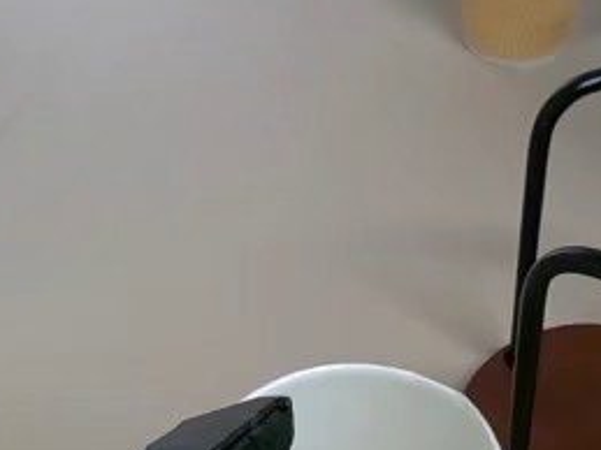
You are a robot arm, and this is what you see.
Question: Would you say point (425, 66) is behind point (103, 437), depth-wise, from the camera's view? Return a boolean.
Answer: True

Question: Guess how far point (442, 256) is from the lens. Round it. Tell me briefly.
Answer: Maybe 37 centimetres.

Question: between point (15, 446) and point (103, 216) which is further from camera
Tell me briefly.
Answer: Point (103, 216) is deeper.

